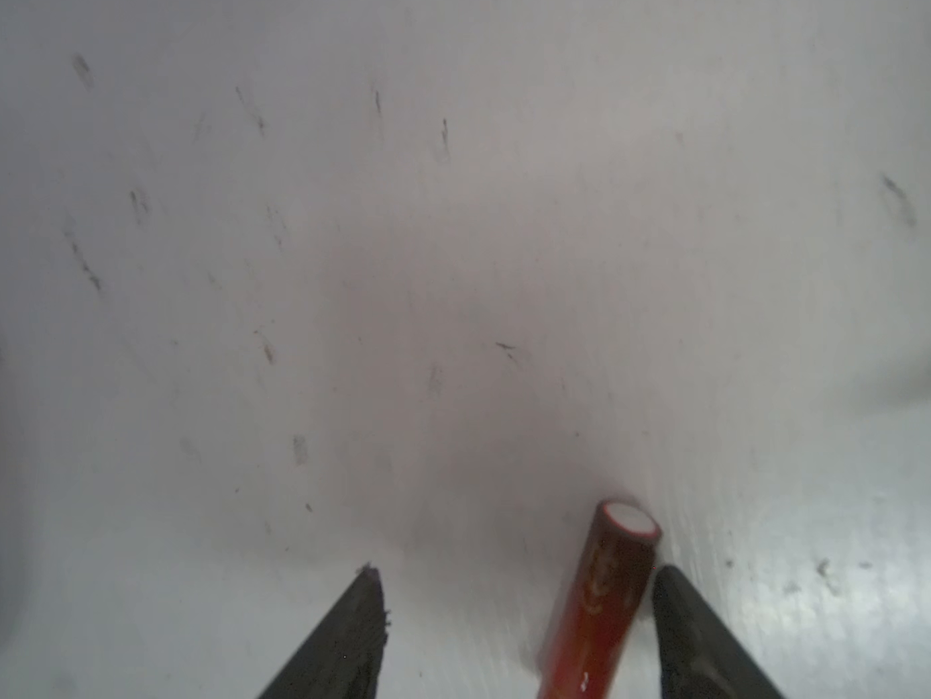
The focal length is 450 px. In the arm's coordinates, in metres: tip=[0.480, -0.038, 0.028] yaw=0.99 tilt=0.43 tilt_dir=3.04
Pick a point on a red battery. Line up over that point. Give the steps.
Red battery: at (616, 563)
Spot straight below the gripper: (490, 536)
Gap right in the picture ≈ 0.027 m
Gap up in the picture ≈ 0.005 m (as if seen from straight overhead; perspective puts the point's pixel below the landing spot)
Picture right, in the arm's axes = (cos(yaw), sin(yaw)) = (cos(0.99), sin(0.99)) = (0.549, 0.836)
Picture up, in the arm's axes = (-sin(yaw), cos(yaw)) = (-0.836, 0.549)
Move = gap right * picture right + gap up * picture up = 0.027 * (0.549, 0.836) + 0.005 * (-0.836, 0.549) = (0.011, 0.025) m
Goal = tip + move = (0.480, -0.038) + (0.011, 0.025) = (0.491, -0.013) m
Distance to move = sqrt(0.011^2 + 0.025^2) = 0.027 m
Lined up to begin with (within 0.02 m)? 0.027 >= 0.02, so no
